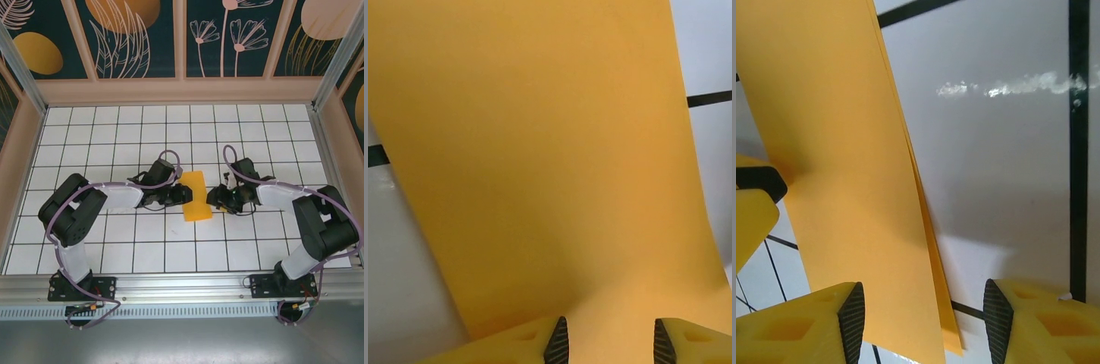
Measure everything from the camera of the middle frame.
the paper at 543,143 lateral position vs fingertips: left 1.8 cm
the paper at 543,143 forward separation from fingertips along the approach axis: 2.3 cm
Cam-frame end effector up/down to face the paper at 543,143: up
